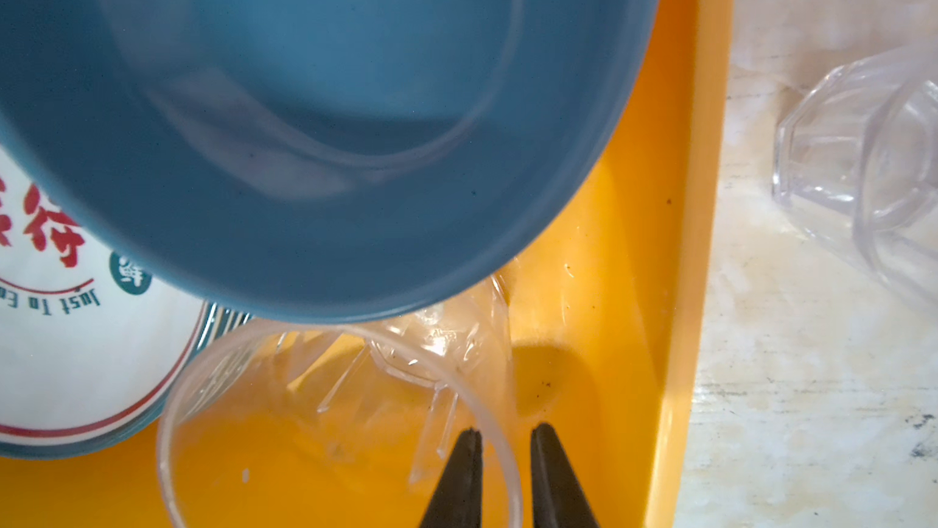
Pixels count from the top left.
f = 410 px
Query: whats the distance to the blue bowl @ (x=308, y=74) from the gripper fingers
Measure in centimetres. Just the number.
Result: 9.5
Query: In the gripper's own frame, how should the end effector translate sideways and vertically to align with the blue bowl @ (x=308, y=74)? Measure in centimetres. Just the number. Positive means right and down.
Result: (-4.7, -7.1)
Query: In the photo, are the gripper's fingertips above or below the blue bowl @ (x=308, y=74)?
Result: below
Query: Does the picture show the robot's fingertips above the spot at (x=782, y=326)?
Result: no
